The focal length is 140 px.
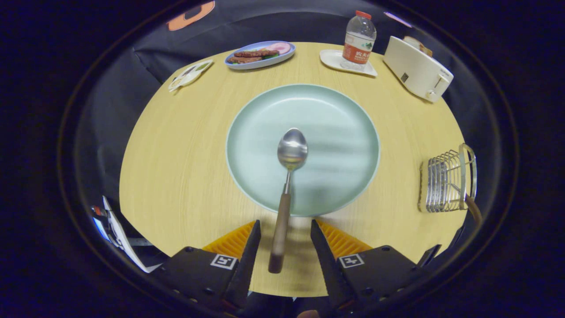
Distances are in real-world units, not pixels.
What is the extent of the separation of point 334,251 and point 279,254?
51mm

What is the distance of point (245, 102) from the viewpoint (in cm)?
23.0

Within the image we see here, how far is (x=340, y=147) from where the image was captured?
0.181 m

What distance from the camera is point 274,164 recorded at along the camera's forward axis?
180mm

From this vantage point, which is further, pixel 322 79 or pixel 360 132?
pixel 322 79

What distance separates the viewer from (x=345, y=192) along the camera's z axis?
0.157m

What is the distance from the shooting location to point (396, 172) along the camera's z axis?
168 mm

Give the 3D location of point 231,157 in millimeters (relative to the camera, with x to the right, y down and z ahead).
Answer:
(-70, -6, 171)

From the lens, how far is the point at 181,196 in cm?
17.8

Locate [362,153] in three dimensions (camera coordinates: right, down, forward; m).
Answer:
(0.102, -0.013, 0.173)

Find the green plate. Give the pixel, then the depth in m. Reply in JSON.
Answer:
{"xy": [336, 132], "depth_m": 0.189}

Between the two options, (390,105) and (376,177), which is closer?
(376,177)

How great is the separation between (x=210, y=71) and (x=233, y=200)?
0.427m

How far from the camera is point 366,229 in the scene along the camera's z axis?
0.147 meters

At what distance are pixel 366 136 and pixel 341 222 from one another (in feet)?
0.448

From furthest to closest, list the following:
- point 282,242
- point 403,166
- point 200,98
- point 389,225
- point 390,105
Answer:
1. point 200,98
2. point 390,105
3. point 403,166
4. point 389,225
5. point 282,242

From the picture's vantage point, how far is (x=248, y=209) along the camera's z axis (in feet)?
0.552

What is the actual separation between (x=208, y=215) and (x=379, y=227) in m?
0.242

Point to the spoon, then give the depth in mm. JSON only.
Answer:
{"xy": [289, 176], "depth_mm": 167}
